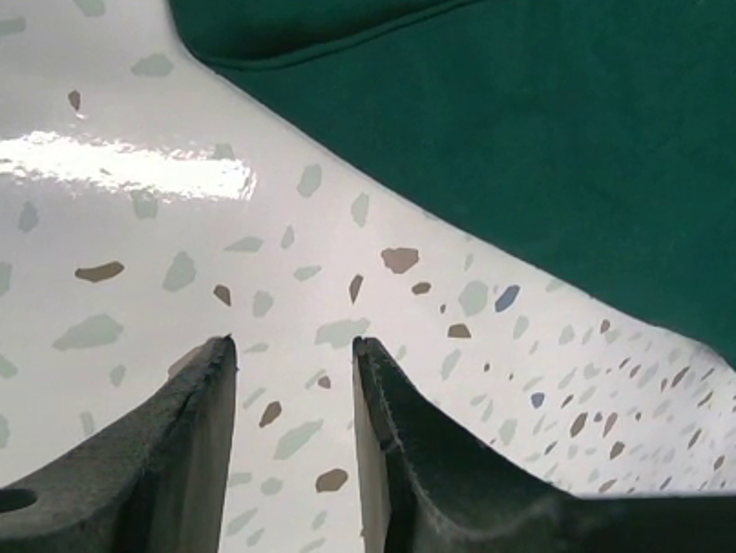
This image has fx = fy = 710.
What's the camera depth reading for point (55, 378)? Round it.
Its depth is about 22 centimetres.
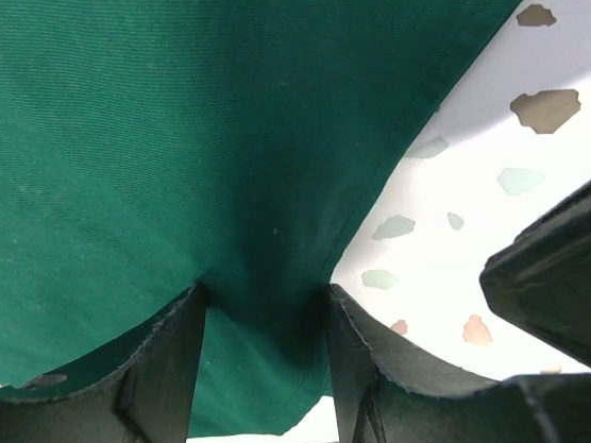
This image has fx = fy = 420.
What's the camera depth reading for point (490, 291)? Round it.
Its depth is about 9 centimetres.
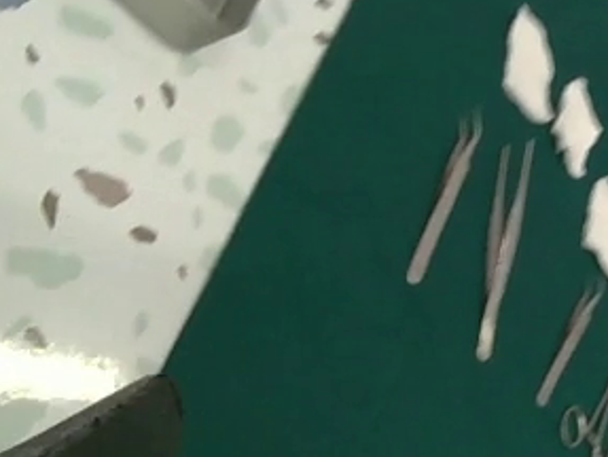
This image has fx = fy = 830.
What's the camera depth reading for point (422, 403)? Round it.
Its depth is about 41 centimetres.
